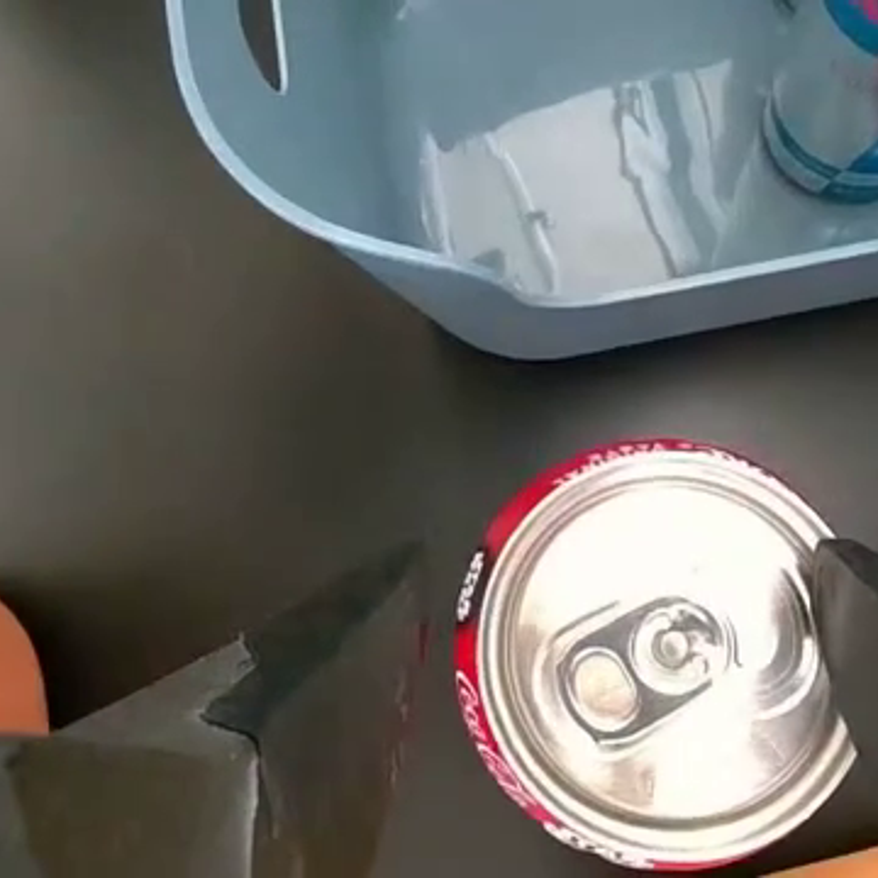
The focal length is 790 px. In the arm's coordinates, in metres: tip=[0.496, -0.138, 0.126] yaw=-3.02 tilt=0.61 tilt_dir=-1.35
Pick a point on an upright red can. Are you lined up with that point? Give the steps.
Upright red can: pixel (654, 647)
Going straight down, the gripper lands at: (622, 579)
Gap right in the picture: about 0.004 m
Gap up in the picture: about -0.010 m
Picture right, in the arm's axes = (cos(yaw), sin(yaw)) = (cos(-3.02), sin(-3.02)) = (-0.993, -0.121)
Picture up, in the arm's axes = (-sin(yaw), cos(yaw)) = (0.121, -0.993)
Move = gap right * picture right + gap up * picture up = 0.004 * (-0.993, -0.121) + (-0.010) * (0.121, -0.993) = (-0.005, 0.009) m
New position = tip + move = (0.496, -0.138) + (-0.005, 0.009) = (0.491, -0.129) m
Distance to move = sqrt((-0.005)^2 + 0.009^2) = 0.010 m
Lined up (within 0.02 m)? 0.010 < 0.02, so yes
